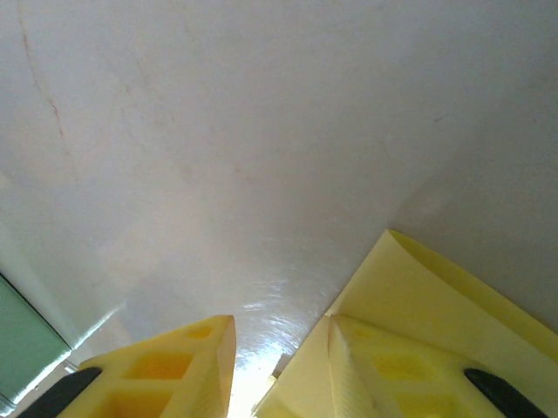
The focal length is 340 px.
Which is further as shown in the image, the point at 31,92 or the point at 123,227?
the point at 123,227

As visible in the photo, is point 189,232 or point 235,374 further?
point 235,374

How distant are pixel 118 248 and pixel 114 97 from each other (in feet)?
0.276

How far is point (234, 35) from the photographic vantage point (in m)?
0.063

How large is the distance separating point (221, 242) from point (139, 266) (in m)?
0.069

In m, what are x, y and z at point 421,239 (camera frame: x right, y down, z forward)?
(0.028, 0.006, 0.067)

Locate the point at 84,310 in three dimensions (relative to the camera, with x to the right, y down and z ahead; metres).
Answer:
(-0.155, 0.082, 0.273)

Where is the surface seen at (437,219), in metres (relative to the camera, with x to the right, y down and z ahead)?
(0.029, 0.002, 0.063)

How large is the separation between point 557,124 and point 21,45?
13.2 cm

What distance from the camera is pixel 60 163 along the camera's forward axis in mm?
135

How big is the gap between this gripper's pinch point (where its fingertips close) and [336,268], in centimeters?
2.5

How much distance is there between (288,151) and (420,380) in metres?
0.050

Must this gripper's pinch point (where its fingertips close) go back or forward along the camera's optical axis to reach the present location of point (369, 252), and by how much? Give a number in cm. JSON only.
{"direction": "back", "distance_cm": 1.8}

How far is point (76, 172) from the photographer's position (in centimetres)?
13.2

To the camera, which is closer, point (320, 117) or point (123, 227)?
point (320, 117)

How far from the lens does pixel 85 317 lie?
28.8 cm

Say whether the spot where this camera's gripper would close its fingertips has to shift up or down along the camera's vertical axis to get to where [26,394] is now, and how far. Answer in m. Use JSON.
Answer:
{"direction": "down", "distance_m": 0.192}

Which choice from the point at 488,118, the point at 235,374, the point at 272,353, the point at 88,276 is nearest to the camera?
the point at 488,118

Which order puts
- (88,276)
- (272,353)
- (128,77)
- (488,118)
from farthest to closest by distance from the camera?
(88,276), (272,353), (128,77), (488,118)

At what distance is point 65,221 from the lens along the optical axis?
17.1cm

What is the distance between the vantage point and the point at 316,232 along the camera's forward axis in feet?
0.266

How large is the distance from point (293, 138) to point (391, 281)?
0.037 metres

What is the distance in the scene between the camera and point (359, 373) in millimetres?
62

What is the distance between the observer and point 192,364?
66 millimetres

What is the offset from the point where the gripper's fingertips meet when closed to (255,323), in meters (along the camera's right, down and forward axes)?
(-0.009, 0.008, 0.032)

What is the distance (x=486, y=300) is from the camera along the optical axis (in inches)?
2.55

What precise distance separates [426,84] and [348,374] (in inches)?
2.20
